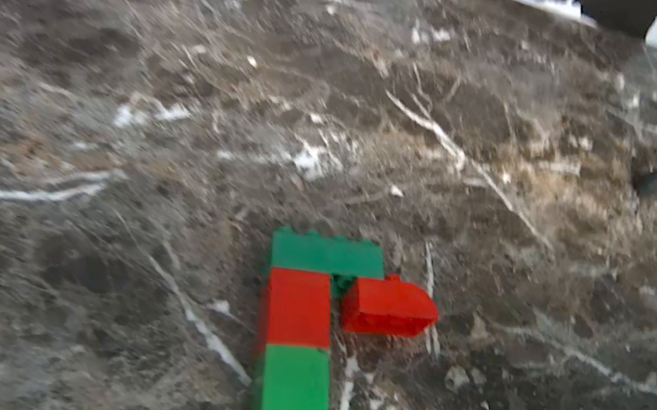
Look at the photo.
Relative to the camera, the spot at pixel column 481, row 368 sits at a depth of 31 centimeters.
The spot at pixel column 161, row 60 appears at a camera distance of 35 centimeters.
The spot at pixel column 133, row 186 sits 31 centimeters from the camera.
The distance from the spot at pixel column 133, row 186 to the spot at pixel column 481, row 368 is 23 centimeters.
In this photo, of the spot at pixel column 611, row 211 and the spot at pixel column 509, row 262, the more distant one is the spot at pixel column 611, row 211.
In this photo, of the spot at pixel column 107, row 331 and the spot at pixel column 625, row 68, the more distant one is the spot at pixel column 625, row 68.
